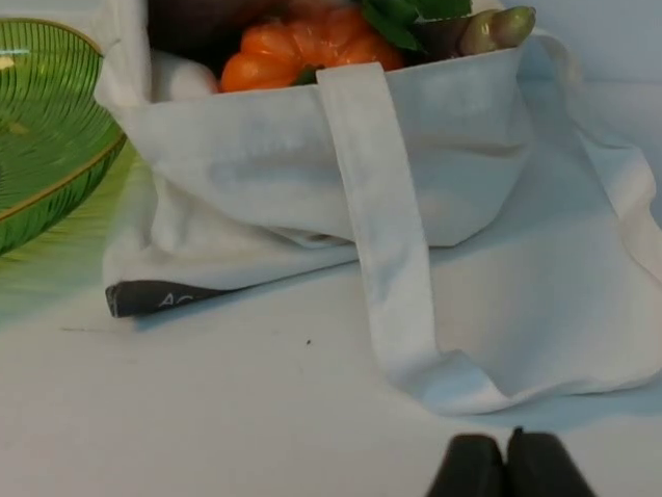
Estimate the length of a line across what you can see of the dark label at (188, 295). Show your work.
True span: about 4.8 cm
Edges: (107, 300), (232, 293)
Span in pixels = sqrt((232 - 107)^2 + (300 - 293)^2) = 125 px
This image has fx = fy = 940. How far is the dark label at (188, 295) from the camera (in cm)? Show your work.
Distance from the camera = focal length * true span / span in pixels = 940 * 4.8 / 125 = 36.1 cm
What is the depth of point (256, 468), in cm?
30.7
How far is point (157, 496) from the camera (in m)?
0.296
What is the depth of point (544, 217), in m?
0.433
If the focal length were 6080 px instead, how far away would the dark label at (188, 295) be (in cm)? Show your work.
Distance from the camera = focal length * true span / span in pixels = 6080 * 4.8 / 125 = 233.5 cm
